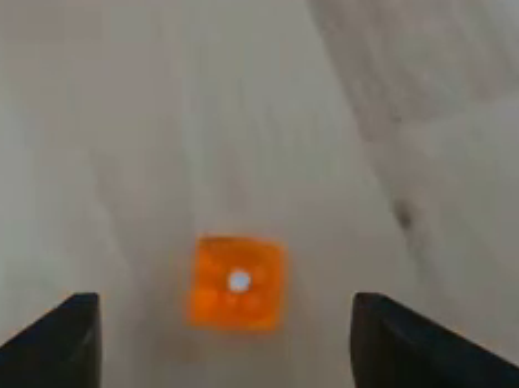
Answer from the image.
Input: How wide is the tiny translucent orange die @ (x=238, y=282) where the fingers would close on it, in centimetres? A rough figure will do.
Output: About 2cm, judging by the image.
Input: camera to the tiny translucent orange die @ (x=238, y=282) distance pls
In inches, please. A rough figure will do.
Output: It's 5in away.
